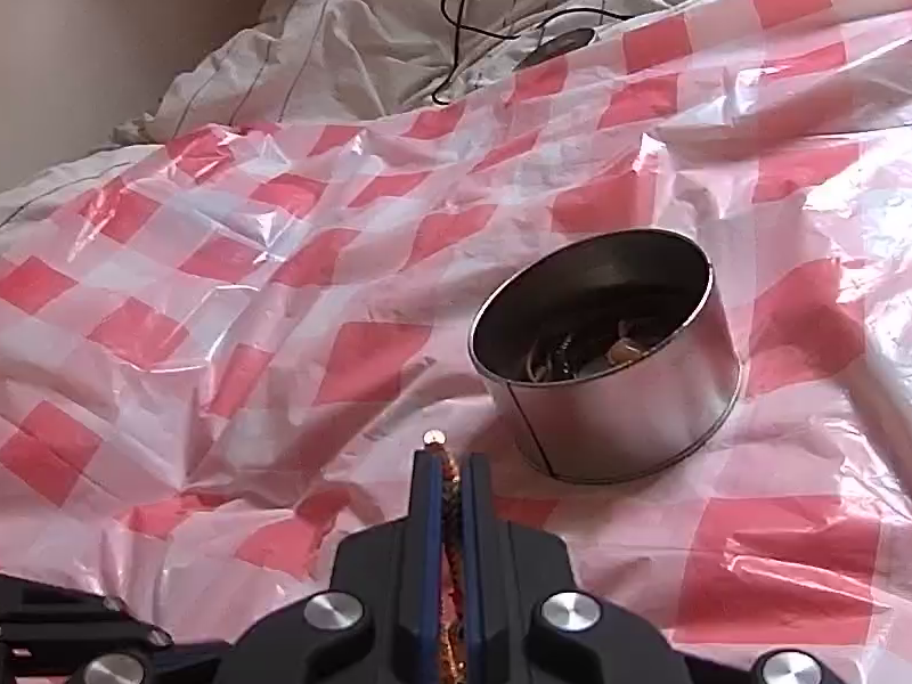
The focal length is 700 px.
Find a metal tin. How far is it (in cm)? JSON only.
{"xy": [621, 422], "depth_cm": 23.6}
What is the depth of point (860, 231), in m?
0.261
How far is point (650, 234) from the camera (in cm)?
28.8
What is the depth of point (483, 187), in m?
0.467
